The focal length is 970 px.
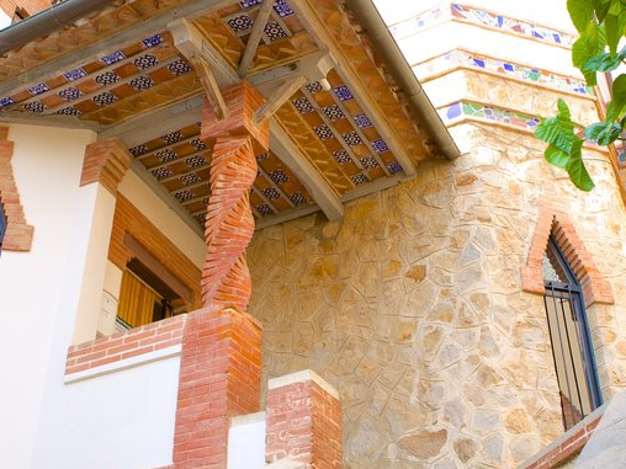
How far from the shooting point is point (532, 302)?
926 centimetres

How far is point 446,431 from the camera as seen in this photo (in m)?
8.56

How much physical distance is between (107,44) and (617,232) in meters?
5.61

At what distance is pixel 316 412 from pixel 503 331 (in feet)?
11.1

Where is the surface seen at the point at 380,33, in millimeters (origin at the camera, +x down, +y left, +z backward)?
(-1636, -549, -7901)

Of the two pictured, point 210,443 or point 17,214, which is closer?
point 210,443

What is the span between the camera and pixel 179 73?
8058 millimetres

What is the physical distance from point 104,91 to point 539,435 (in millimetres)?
4773

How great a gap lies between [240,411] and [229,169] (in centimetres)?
192

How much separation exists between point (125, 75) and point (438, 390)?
3900mm

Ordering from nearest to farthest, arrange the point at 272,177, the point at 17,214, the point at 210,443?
1. the point at 210,443
2. the point at 17,214
3. the point at 272,177

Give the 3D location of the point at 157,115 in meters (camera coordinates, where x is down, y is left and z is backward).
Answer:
(-1.03, 1.34, -8.50)

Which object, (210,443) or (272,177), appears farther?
(272,177)

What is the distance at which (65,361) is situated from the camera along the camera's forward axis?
299 inches

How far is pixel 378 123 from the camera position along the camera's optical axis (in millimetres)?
9151

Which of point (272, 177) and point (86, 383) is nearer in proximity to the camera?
point (86, 383)

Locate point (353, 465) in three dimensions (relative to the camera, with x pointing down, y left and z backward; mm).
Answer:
(2092, -365, -8810)

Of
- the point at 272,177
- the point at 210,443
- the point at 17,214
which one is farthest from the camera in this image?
the point at 272,177

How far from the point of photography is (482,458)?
8.32 meters

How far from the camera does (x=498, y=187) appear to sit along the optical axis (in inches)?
389

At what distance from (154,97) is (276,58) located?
119cm

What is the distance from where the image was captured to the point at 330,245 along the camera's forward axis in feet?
33.6

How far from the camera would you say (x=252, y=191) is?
1019 cm
